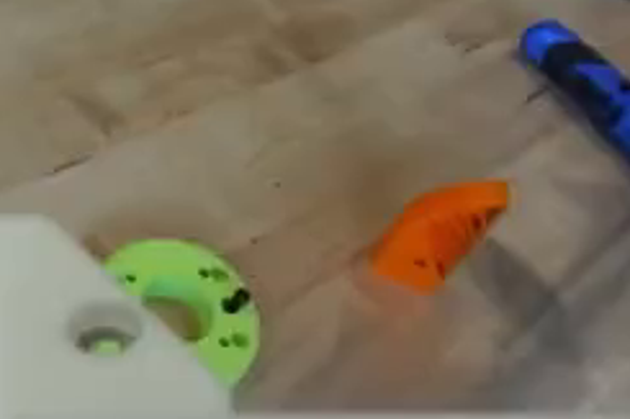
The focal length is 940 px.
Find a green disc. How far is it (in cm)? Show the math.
Location: (168, 271)
Edges: (141, 243), (257, 352)
Span in pixels = √((257 - 141)² + (352 - 243)²) = 159 px
True span ≈ 8.1 cm
Distance = focal length × true span / span in pixels = 940 × 8.1 / 159 = 47.9 cm
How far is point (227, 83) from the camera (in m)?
0.625
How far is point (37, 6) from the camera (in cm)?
61.4
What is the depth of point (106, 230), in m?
0.506
